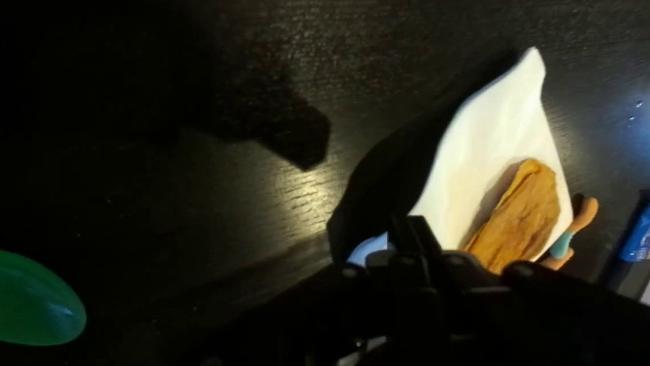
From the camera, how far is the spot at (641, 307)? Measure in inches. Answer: 4 inches
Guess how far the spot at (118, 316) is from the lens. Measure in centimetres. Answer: 18 centimetres
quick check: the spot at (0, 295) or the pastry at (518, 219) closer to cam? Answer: the spot at (0, 295)
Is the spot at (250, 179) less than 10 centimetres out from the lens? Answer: no
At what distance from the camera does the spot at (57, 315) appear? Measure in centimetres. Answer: 15 centimetres
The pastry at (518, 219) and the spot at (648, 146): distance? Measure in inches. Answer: 6 inches
